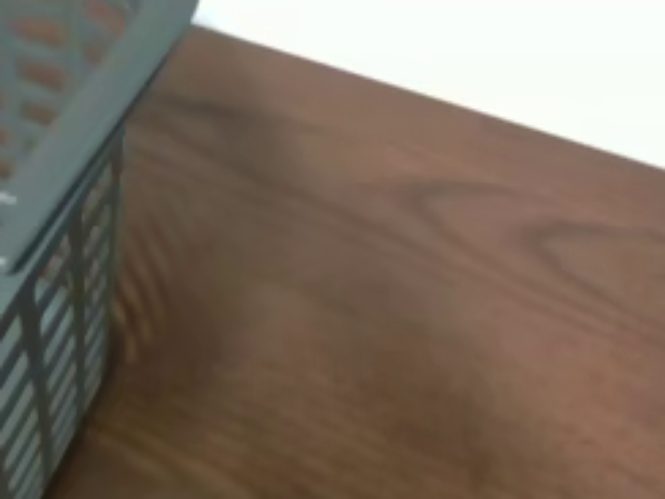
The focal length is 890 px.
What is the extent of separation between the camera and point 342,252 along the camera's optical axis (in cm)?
58.7

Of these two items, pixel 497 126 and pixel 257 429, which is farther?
pixel 497 126

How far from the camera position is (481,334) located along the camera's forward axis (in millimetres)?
563

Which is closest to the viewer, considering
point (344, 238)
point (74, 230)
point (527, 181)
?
point (74, 230)

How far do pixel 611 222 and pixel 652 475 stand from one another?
0.611 ft

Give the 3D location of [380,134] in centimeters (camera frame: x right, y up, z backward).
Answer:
(3.1, 8.1, -65.6)

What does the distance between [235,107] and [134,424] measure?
26.3 centimetres

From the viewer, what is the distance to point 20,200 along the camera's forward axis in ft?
0.73

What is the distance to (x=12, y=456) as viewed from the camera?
1.068 feet

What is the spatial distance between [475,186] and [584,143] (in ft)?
0.33

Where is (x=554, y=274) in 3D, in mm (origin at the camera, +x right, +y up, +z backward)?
(142, -17, -600)

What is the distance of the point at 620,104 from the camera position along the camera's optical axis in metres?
0.65

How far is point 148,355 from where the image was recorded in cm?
52.0

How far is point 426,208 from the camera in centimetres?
62.0

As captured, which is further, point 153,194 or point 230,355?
point 153,194

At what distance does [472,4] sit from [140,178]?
253 mm

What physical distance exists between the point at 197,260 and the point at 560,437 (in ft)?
0.80

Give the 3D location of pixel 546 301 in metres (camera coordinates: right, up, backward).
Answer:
(0.134, -0.034, -0.587)

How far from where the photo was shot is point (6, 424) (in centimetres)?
29.7

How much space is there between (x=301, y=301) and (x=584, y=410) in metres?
0.18

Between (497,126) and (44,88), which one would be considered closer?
(44,88)

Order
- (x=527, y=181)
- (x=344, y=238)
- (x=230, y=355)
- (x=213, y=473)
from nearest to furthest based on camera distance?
(x=213, y=473)
(x=230, y=355)
(x=344, y=238)
(x=527, y=181)

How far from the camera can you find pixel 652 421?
54.3 centimetres
